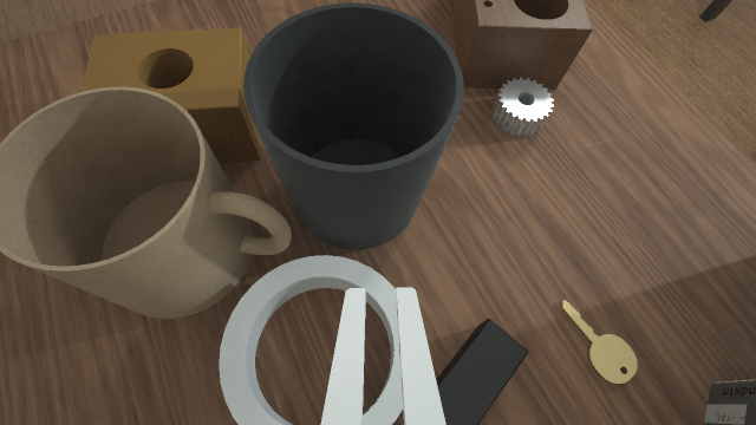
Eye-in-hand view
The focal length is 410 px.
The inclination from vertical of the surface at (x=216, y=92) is 90°.
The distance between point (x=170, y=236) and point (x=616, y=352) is 0.242 m.
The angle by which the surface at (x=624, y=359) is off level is 0°.
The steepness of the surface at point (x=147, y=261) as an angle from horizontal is 90°.
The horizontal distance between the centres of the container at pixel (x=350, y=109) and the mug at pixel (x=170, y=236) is 0.115 m.
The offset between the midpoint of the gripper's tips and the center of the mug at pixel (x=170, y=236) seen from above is 0.131 m.
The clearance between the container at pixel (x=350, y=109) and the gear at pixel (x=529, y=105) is 0.072 m.
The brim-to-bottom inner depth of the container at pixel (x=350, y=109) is 0.101 m.
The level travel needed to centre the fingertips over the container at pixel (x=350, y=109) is 0.101 m.
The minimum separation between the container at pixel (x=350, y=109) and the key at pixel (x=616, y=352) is 0.104 m.
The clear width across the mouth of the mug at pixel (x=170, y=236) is 0.085 m.
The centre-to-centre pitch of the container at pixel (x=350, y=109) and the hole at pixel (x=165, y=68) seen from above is 0.124 m.
